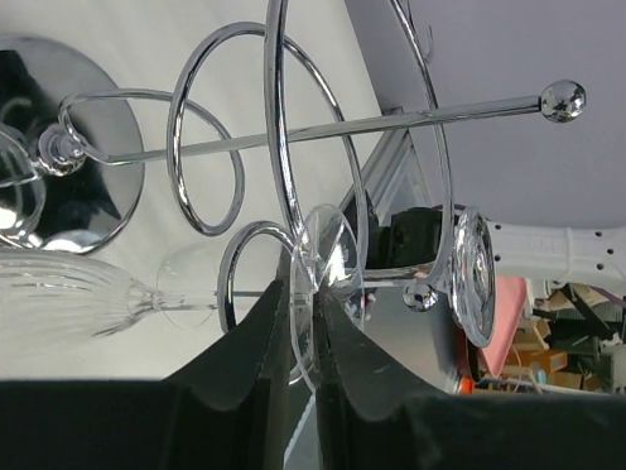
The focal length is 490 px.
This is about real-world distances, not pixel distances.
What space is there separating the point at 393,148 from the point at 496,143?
0.17 m

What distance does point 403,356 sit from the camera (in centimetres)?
81.1

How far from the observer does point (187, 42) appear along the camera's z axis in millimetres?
429

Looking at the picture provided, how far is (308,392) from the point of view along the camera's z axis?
0.57 meters

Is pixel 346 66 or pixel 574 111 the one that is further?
pixel 346 66

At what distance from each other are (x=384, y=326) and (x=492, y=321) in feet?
1.69

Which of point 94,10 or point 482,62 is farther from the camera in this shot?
point 482,62

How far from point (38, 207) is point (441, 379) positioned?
0.84m

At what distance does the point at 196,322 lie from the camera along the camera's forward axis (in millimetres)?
431

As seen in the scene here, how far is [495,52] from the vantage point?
71.0cm

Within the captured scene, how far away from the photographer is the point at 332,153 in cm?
64.3

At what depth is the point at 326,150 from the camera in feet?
2.06

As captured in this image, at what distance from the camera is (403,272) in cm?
56.1

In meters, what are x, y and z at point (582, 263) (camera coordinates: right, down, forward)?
(0.280, 0.030, 0.519)

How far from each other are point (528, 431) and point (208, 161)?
1.438ft

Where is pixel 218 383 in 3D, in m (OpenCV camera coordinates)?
(-0.015, 0.023, 0.076)

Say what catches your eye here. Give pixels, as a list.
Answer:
- clear wine glass (13, 308)
